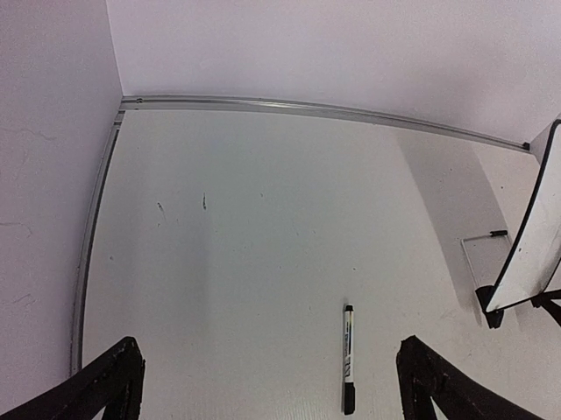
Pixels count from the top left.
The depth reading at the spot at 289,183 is 45.4 centimeters.
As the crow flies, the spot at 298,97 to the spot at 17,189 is 50.0 centimeters.
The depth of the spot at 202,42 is 43.9 centimeters.
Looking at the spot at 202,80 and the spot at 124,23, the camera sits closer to the spot at 124,23.
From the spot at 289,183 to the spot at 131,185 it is 23.8 centimeters.
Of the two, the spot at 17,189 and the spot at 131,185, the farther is the spot at 131,185.
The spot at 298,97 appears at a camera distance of 56.4 centimeters.
